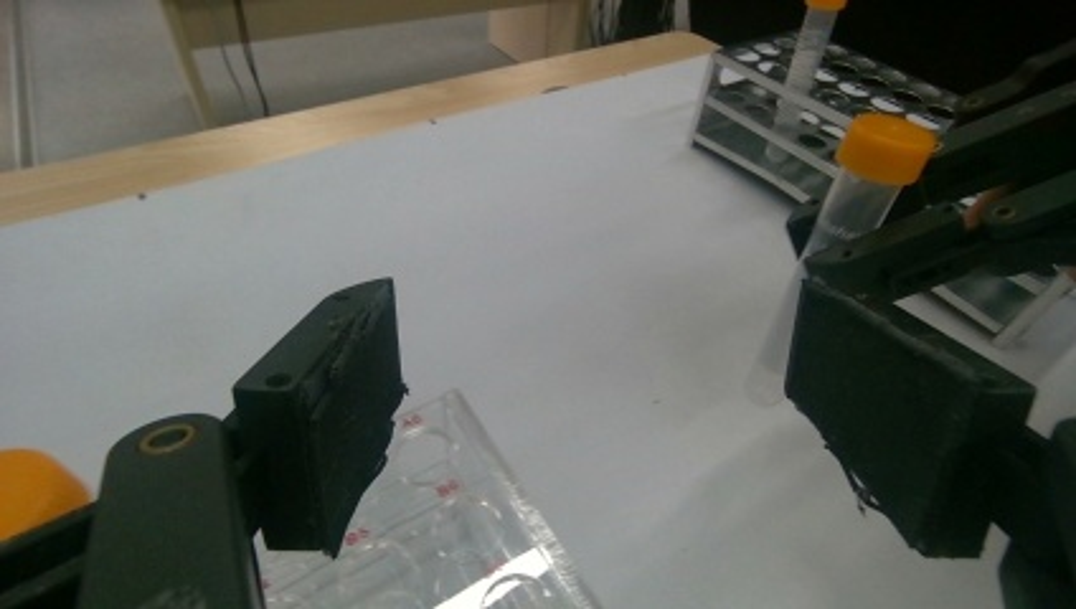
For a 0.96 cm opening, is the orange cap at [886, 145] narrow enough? no
